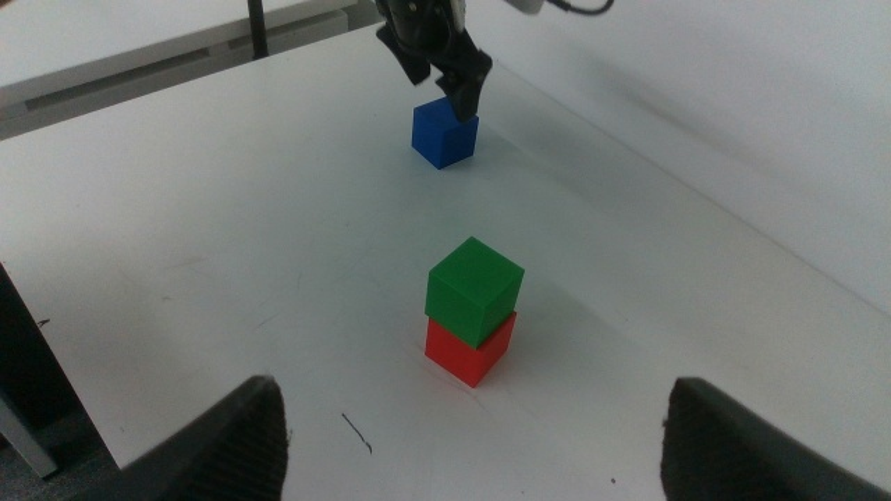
Horizontally, the green cube seen at (475,279) is offset from the gripper to the right.
Along the gripper's pointing direction, the green cube seen at (475,279) lies ahead of the fingertips by 310 millimetres.
By my estimate, the red cube seen at (468,362) is 481 millimetres from the camera.
